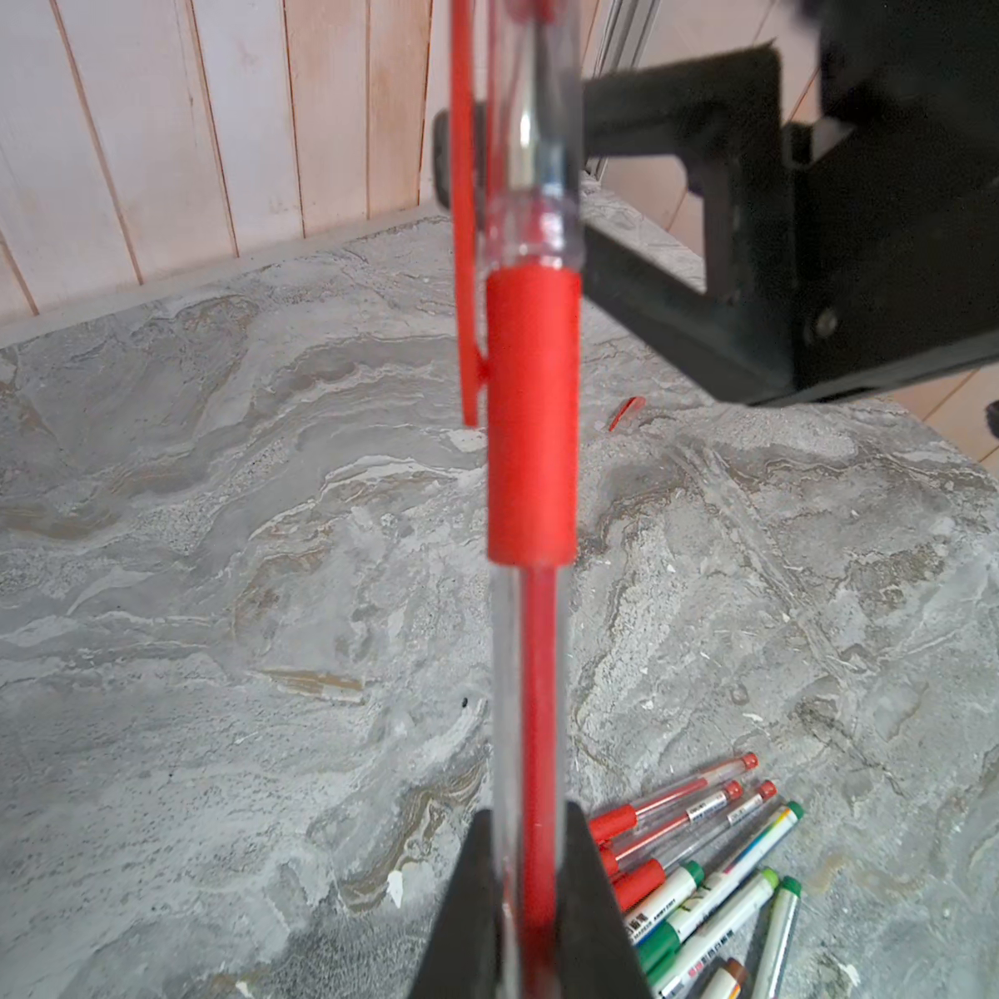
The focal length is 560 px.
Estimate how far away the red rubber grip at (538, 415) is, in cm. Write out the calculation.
True size ≈ 1.1 cm
Edge pixels: (488, 415), (578, 415)
Apparent size = 578 - 488 = 90 px
Distance from the camera = focal length × true size / apparent size = 560 × 1.1 / 90 = 6.8 cm
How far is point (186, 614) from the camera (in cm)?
27.8
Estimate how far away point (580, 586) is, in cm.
34.8
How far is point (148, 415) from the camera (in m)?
0.333
